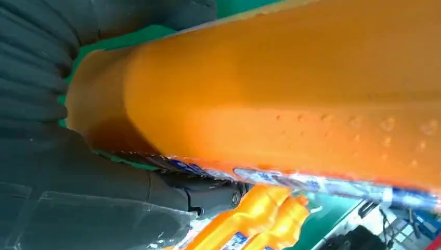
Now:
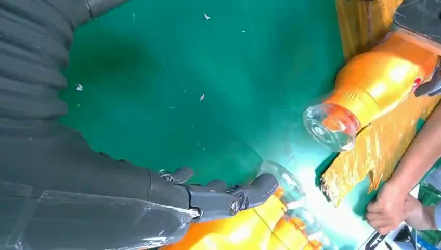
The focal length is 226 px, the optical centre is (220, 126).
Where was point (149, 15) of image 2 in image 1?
out of view
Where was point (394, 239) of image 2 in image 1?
[390, 207]
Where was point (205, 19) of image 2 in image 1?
out of view
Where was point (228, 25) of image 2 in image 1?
out of view
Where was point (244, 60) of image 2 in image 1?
[231, 11]
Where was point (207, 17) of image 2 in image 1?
out of view
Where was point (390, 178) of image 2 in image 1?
hidden
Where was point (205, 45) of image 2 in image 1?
out of view
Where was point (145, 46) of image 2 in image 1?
out of view
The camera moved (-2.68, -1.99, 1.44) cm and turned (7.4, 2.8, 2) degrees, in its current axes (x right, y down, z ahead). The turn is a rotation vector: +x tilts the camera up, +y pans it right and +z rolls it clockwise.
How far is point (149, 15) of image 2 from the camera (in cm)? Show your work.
In image 1: out of view, so can't triangulate
Depth ~ 16.3 cm
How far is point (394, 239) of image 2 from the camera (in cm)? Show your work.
In image 1: (390, 207)
Lens distortion: small
Without the rotation = (390, 207) rotated by (-7.4, -2.8, -2) degrees = (385, 232)
Disparity in x = 385 - 394 = -9 px, too small to triangulate
Depth ~ 87.5 cm
